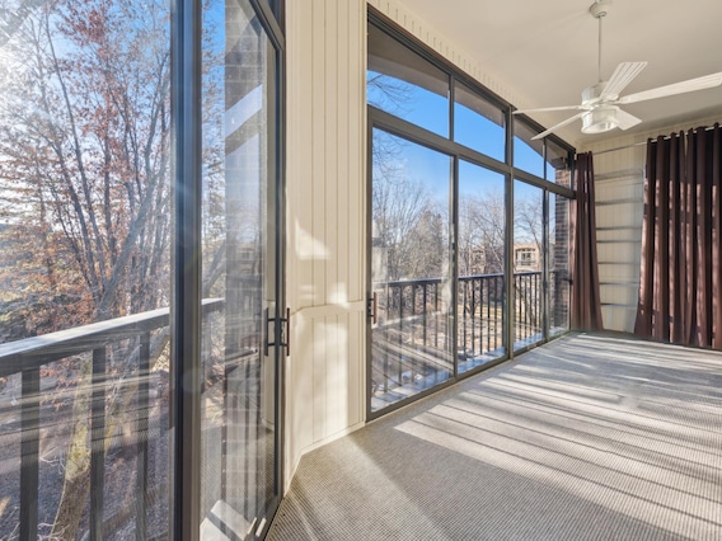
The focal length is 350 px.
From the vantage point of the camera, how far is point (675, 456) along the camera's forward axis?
82.2 inches

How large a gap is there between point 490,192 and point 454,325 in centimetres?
157

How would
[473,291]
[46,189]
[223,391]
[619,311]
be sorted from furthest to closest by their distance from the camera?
[619,311] > [473,291] > [223,391] > [46,189]

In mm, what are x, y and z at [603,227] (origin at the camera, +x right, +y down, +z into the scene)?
(3913, -688, 5589)

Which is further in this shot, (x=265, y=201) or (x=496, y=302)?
(x=496, y=302)

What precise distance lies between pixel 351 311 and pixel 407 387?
1.02 meters

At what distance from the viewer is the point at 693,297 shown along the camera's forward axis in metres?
4.52

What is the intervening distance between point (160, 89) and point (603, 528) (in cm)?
233

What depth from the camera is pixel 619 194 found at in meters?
5.43

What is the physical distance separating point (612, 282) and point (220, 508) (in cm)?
624

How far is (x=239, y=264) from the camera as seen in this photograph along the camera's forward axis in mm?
1352

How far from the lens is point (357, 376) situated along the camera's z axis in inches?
99.8

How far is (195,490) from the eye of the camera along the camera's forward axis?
976 millimetres

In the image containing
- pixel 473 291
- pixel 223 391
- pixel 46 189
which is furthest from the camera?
pixel 473 291

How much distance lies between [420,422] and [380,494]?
2.84 feet

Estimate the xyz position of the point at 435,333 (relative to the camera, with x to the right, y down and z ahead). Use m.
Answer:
(0.70, 0.59, 3.29)

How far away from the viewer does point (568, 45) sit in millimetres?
3181

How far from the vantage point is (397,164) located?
2845 mm

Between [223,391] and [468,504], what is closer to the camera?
[223,391]

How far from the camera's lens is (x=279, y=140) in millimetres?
1727

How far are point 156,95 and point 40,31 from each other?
0.94ft

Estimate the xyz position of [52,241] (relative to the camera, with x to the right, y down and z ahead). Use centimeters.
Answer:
(-54, -5, 64)
